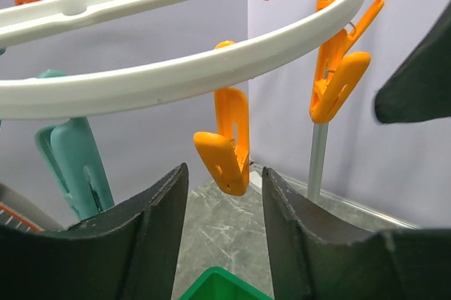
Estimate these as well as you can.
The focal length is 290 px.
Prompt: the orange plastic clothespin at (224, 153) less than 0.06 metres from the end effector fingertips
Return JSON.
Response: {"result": true}

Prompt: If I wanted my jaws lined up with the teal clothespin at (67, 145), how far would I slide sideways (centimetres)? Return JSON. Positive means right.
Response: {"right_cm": -6.1}

